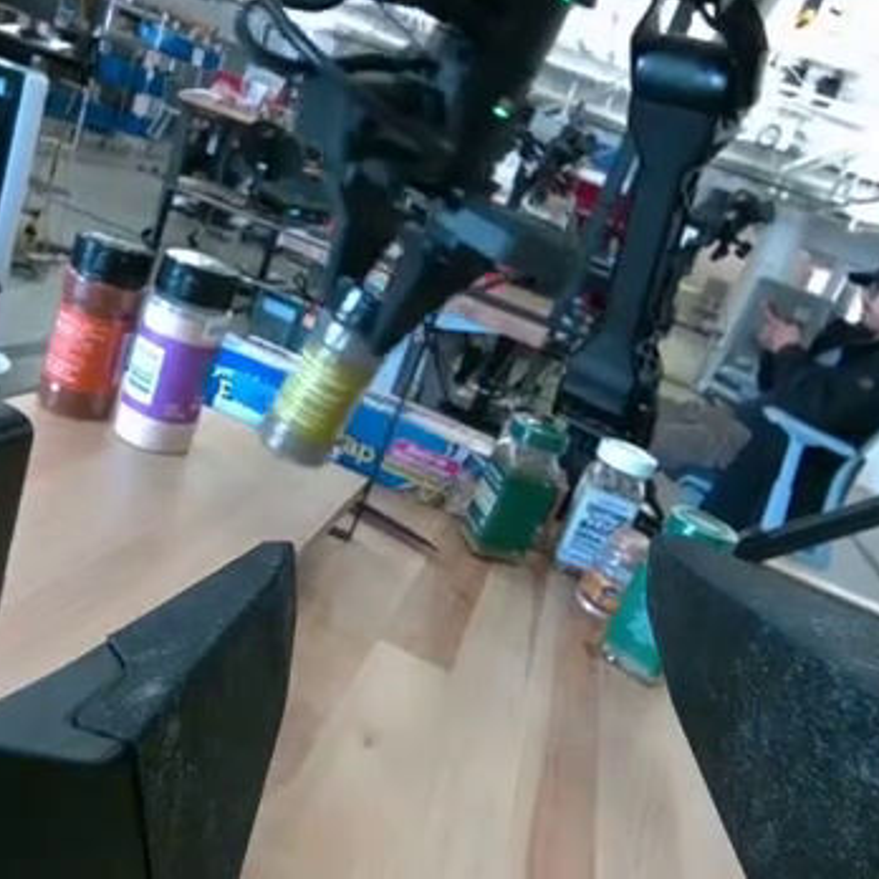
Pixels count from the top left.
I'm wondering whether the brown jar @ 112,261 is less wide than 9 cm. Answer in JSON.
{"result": true}

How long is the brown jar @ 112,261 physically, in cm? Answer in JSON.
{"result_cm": 11}

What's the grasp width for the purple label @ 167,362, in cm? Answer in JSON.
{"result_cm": 4}

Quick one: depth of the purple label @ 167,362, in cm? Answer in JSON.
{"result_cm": 45}

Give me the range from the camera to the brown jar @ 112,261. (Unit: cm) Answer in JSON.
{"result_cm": 45}

